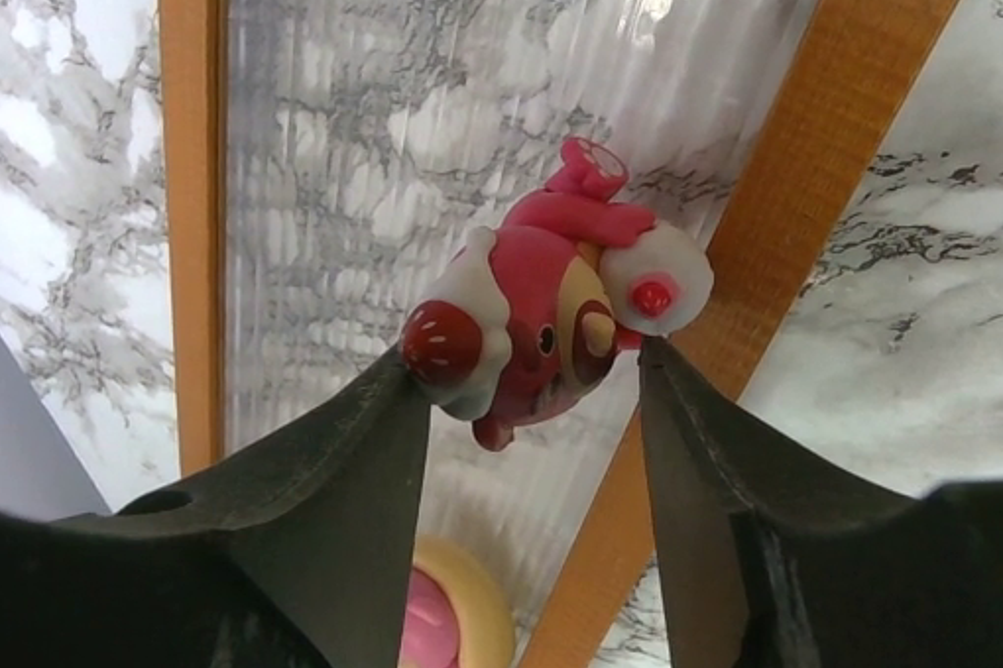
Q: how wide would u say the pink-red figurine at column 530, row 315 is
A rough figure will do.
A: 3 centimetres
